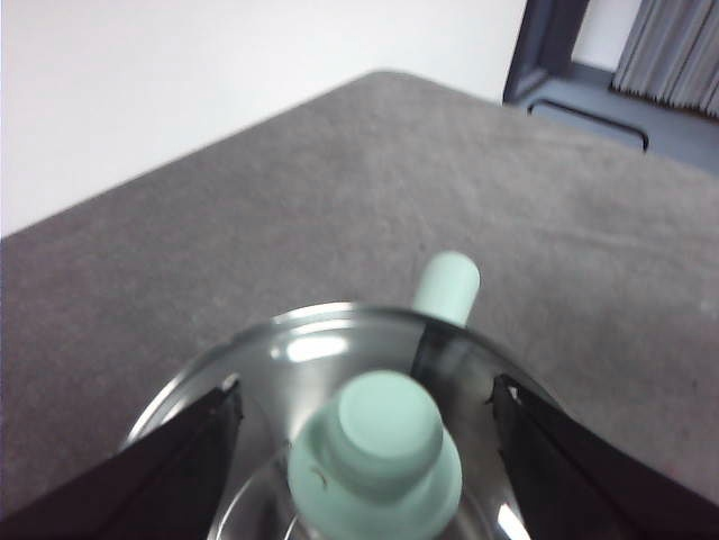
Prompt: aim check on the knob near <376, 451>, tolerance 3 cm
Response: yes

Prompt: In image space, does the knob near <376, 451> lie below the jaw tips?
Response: yes

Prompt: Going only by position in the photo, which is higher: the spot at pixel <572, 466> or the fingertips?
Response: the fingertips

